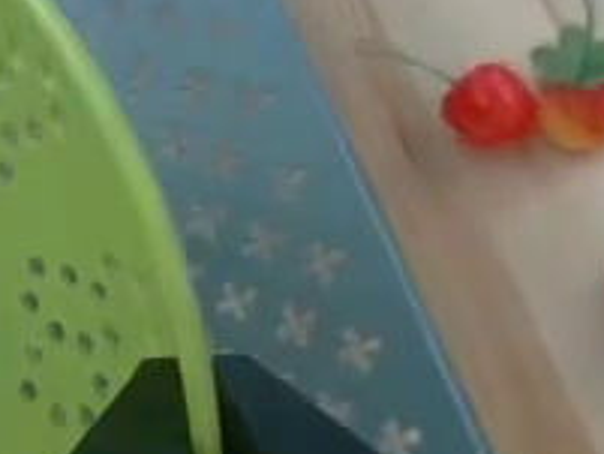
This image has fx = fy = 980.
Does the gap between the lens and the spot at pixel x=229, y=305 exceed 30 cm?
No.
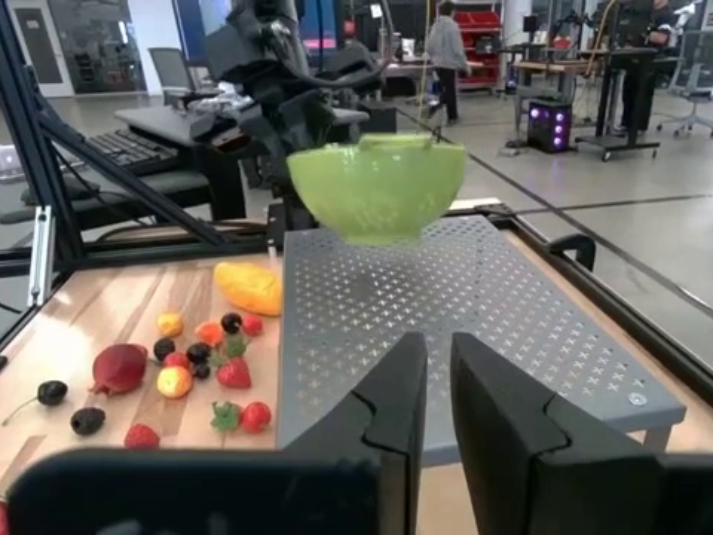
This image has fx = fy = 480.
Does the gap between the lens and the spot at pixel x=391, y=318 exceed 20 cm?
Yes.
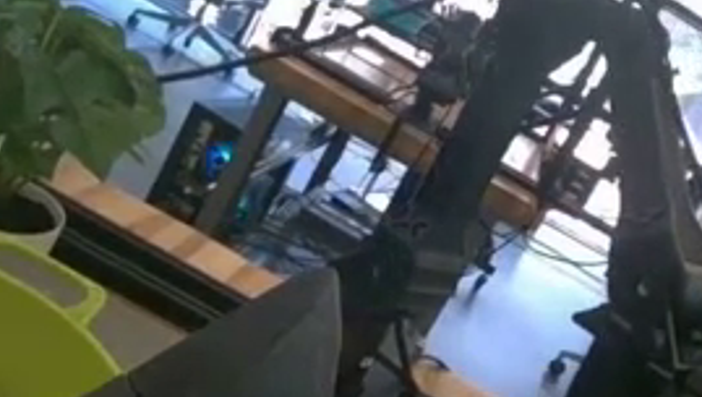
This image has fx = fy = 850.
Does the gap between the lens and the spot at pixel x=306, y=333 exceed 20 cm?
No.
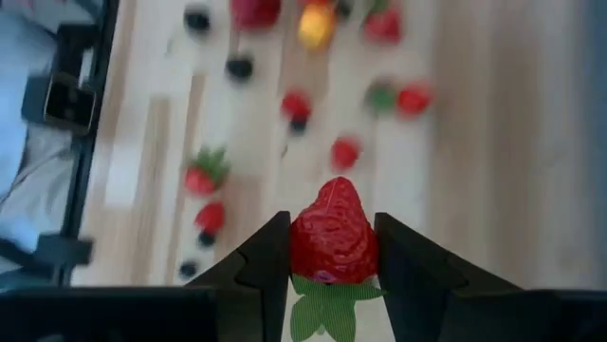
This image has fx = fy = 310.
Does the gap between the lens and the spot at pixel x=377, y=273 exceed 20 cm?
No.
